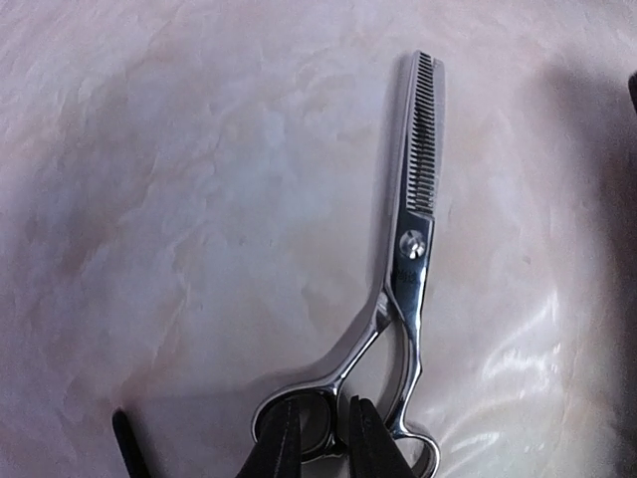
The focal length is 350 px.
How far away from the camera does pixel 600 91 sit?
0.114 meters

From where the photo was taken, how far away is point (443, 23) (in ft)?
0.391

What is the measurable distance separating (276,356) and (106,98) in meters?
0.121

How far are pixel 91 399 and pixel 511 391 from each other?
146 millimetres

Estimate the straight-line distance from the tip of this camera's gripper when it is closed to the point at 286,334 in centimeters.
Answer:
2.6

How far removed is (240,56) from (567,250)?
139 millimetres

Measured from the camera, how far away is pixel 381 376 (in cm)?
9.9

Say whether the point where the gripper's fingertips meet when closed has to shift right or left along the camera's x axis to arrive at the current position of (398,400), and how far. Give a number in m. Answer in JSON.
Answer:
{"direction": "right", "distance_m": 0.023}

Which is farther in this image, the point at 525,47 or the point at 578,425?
the point at 525,47

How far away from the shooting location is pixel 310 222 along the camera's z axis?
0.107 meters

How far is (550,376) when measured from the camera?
9.6 cm

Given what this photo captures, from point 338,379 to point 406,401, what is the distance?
2.2 cm

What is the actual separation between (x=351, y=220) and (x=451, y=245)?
32mm

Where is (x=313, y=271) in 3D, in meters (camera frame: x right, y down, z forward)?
(-0.002, 0.009, 0.105)

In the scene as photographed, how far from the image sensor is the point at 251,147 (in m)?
0.112

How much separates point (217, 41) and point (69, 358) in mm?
134

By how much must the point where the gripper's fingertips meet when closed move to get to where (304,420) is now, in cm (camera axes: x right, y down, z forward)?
(-0.6, 0.4, 0.3)

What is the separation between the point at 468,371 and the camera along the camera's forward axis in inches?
3.86

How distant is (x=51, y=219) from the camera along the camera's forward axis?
0.364ft

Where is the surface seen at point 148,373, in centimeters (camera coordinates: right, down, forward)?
(-5.6, 4.4, 10.1)

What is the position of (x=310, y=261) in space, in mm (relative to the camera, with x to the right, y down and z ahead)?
(-3, 6, 105)

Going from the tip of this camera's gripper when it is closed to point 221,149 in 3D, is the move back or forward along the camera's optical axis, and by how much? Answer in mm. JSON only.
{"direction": "forward", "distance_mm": 18}

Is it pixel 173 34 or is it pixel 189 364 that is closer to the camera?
pixel 189 364

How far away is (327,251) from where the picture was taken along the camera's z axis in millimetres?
106
